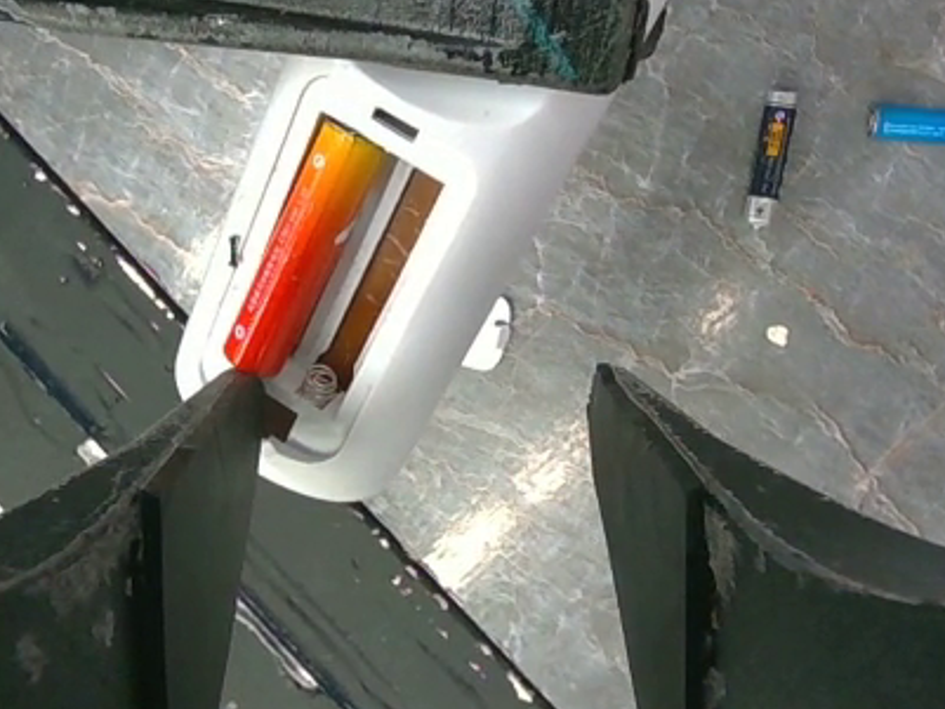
### I'm aiming for the dark blue battery: left or right from here?
right

### Would the dark blue battery remain out ahead of the end effector after it moves 6 centimetres forward?
Yes.

